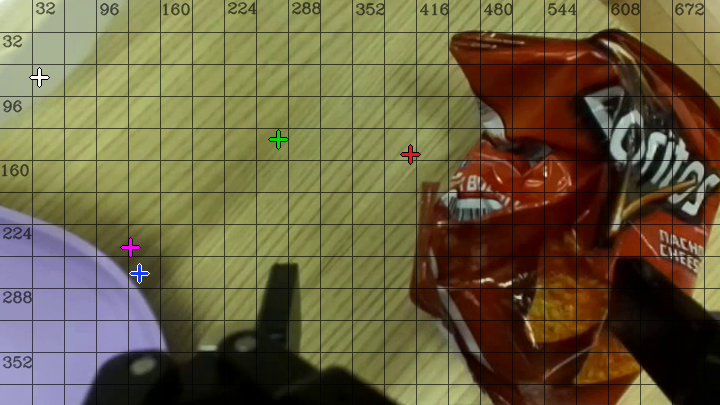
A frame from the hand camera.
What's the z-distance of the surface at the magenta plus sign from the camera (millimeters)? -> 227 mm
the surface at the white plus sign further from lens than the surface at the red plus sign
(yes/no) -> no
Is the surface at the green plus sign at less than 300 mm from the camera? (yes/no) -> yes
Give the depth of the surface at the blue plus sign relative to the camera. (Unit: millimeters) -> 227 mm
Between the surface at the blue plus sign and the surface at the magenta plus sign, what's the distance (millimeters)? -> 11 mm
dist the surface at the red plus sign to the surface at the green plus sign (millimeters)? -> 54 mm
